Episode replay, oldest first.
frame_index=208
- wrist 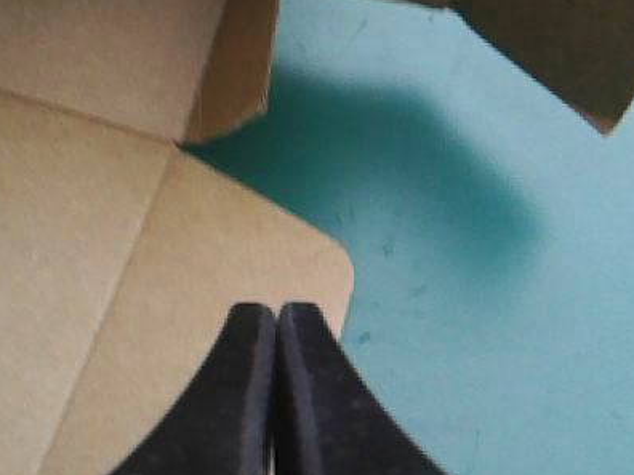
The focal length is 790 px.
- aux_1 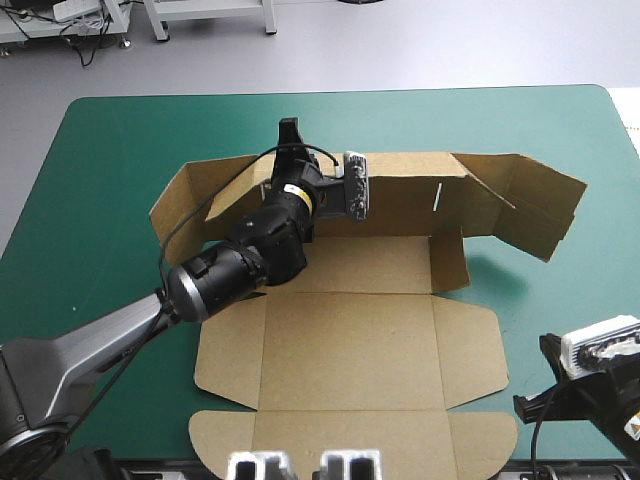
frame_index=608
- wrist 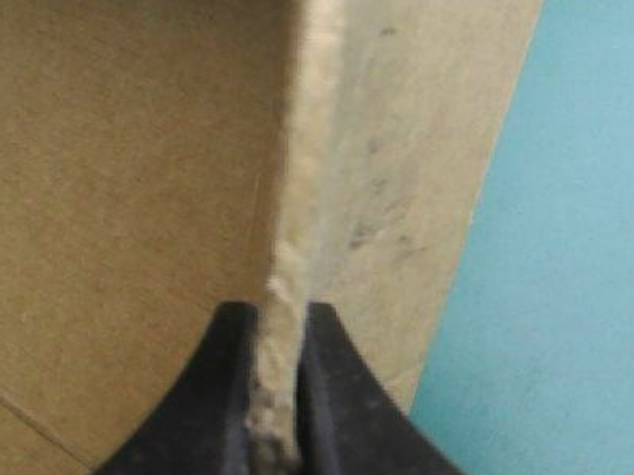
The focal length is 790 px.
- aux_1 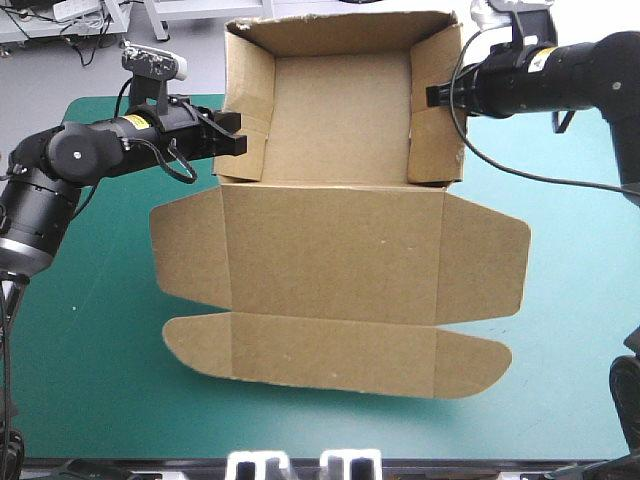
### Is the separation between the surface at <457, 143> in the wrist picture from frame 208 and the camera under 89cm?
Yes

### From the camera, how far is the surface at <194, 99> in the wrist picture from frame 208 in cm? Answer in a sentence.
I'd estimate 35.9cm.

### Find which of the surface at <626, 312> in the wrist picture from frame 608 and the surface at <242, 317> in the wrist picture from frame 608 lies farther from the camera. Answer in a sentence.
The more distant is the surface at <626, 312> in the wrist picture from frame 608.

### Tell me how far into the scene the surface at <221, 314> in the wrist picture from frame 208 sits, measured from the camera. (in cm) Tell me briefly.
33.6cm from the camera.

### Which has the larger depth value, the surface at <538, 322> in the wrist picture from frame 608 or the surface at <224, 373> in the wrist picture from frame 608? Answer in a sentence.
The surface at <538, 322> in the wrist picture from frame 608 is further.

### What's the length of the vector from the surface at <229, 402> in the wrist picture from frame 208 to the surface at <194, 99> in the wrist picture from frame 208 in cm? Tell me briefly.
Around 28.5cm.

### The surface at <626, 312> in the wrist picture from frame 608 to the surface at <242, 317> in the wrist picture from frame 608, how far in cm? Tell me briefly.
Just about 38.9cm.

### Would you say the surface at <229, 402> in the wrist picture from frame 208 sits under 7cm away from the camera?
No

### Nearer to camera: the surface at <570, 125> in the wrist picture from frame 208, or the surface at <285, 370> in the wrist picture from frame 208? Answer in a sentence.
The surface at <285, 370> in the wrist picture from frame 208 is closer.

